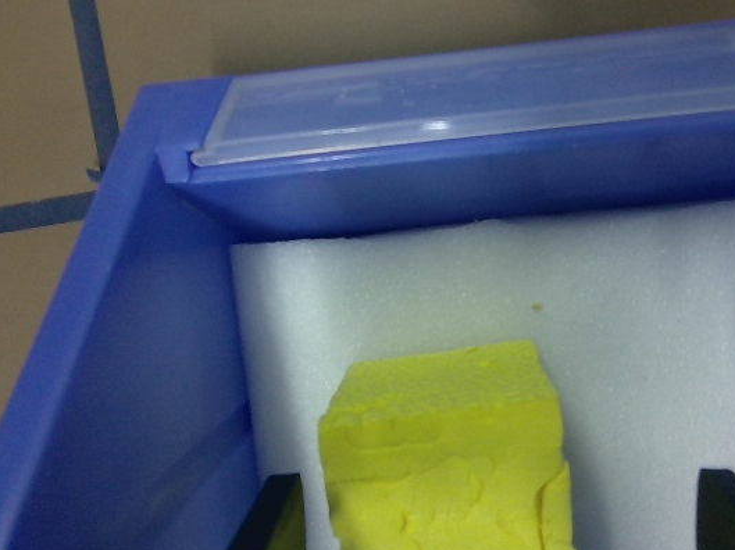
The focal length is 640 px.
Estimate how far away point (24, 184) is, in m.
0.243
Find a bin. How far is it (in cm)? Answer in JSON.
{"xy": [128, 478], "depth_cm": 14.5}
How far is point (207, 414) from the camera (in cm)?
18.6
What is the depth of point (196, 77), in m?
0.237
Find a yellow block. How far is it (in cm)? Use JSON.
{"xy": [446, 470], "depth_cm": 15.1}
